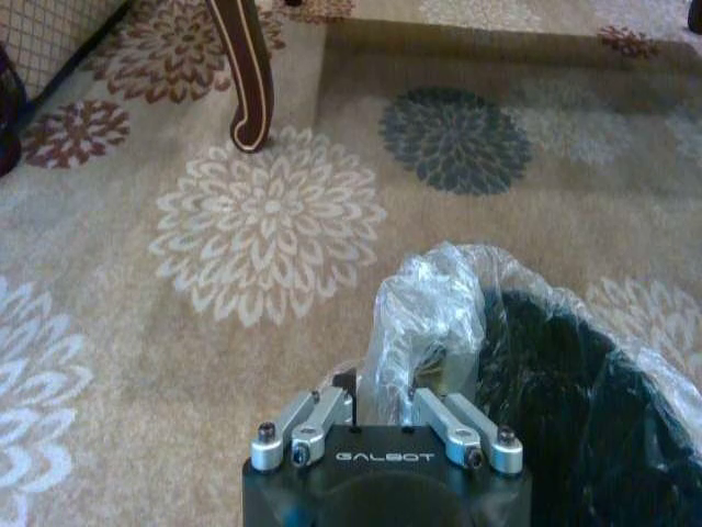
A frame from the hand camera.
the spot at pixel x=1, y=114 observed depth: 71.8 centimeters
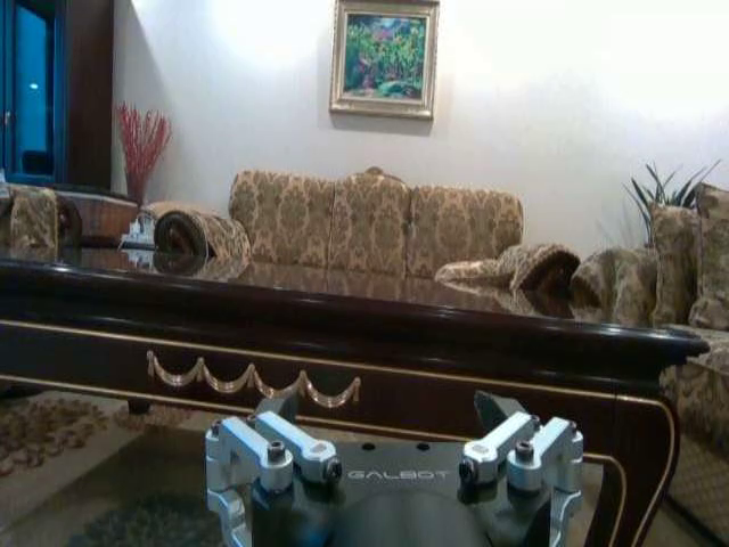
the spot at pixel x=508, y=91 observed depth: 283.2 centimeters
